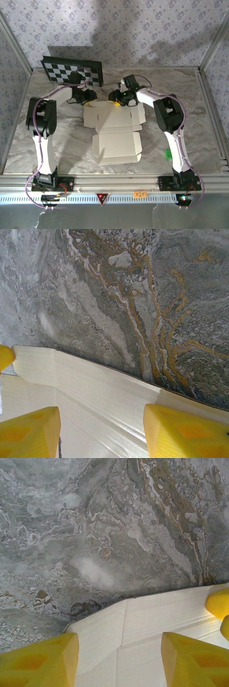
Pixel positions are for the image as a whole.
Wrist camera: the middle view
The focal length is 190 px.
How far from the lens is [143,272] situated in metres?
0.092

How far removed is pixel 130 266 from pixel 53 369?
0.106 m

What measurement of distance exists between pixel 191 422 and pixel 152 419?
16 millimetres

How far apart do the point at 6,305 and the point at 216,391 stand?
25.4 centimetres

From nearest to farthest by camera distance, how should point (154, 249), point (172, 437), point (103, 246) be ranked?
point (172, 437) → point (154, 249) → point (103, 246)

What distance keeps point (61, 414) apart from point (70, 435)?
0.020m

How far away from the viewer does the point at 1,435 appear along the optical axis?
0.065m

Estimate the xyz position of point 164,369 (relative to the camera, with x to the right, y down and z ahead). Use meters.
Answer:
(0.024, 0.012, 0.092)

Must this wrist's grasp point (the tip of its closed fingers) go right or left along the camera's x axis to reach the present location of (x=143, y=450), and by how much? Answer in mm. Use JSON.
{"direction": "right", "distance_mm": 22}

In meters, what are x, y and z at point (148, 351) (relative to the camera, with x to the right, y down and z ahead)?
(0.017, 0.004, 0.096)

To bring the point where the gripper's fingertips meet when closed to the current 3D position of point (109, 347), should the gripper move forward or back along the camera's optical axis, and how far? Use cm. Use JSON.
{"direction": "forward", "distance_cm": 2.2}

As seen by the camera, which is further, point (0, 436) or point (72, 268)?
point (72, 268)

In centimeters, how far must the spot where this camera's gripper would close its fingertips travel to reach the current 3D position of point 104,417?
3.2

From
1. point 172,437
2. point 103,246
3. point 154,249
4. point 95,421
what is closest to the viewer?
point 172,437

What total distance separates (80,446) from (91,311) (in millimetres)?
109

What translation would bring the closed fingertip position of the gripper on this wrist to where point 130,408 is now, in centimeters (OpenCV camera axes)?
(1.5, 0.1, 1.2)

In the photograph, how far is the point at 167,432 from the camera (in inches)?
2.62

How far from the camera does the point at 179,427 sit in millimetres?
71

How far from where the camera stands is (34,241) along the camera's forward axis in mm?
163

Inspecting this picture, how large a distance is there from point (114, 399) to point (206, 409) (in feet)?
0.167

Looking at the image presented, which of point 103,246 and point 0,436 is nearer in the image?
point 0,436

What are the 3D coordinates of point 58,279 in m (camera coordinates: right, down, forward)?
(-0.044, -0.051, 0.144)

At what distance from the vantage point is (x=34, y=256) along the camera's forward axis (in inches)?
6.53

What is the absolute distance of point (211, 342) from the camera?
0.076 m

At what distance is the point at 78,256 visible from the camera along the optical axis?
12.4cm

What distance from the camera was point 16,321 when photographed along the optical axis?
220 millimetres

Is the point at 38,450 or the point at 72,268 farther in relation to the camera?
the point at 72,268
